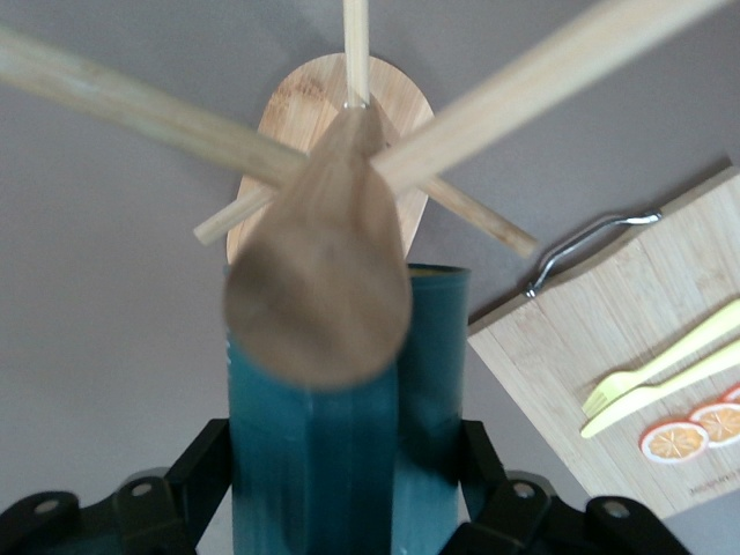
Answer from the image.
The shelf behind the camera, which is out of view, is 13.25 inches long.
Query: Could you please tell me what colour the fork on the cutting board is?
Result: Pale yellow-green
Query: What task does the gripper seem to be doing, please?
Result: Handling a teal utensil holder
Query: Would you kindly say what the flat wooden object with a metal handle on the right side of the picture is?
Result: It is a wooden cutting board.
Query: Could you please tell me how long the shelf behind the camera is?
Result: 13.25 inches
Query: What depth does the camera see the spot at x=434, y=382 at?
Result: 124 millimetres.
